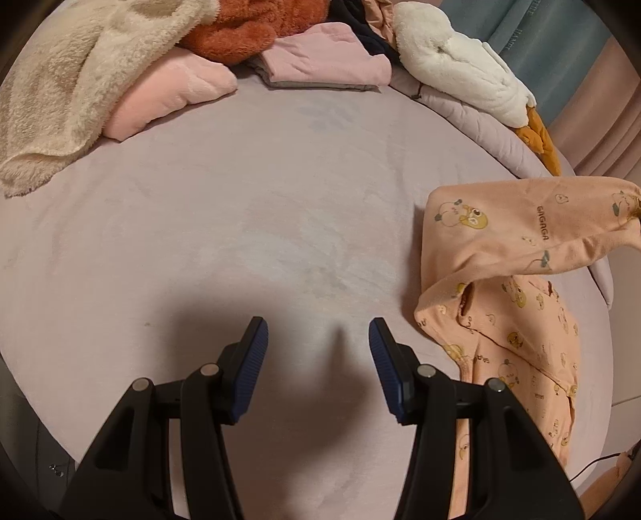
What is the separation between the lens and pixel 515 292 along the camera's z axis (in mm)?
234

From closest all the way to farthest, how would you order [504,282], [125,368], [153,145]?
[125,368] → [153,145] → [504,282]

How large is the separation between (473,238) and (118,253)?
26.8 cm

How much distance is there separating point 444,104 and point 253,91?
0.434m

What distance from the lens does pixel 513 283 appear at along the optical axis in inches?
9.47

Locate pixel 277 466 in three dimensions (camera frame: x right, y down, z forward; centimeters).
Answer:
(-2.7, 12.4, 10.9)

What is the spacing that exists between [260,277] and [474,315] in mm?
197

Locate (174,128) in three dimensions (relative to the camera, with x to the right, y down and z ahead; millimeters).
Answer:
(-169, -155, 214)

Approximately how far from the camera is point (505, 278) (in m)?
0.238

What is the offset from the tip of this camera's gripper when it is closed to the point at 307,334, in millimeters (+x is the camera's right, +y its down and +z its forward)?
(-9, 13, 26)

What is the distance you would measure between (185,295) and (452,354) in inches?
8.28

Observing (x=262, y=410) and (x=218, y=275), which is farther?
(x=218, y=275)

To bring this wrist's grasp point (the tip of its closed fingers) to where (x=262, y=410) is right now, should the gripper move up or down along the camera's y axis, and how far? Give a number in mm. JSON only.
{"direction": "down", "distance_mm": 55}

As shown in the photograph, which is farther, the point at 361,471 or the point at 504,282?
the point at 504,282

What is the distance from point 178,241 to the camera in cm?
16.0

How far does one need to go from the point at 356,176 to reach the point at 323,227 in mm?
85

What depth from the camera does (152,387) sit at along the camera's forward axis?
0.208ft

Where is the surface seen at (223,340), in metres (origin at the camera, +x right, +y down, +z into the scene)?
(-0.062, 0.049, 0.140)

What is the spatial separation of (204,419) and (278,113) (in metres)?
0.322

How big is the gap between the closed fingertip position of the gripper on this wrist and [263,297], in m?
0.051

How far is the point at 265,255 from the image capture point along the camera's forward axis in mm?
175

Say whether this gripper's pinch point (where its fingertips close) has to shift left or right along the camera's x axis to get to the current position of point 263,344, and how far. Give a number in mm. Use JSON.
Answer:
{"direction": "left", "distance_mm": 27}

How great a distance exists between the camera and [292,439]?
12.1 cm

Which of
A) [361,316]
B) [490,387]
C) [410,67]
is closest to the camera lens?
[490,387]

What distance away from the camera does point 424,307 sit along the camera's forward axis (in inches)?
6.58

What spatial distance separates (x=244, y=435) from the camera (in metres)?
0.115

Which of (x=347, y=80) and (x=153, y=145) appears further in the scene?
(x=347, y=80)
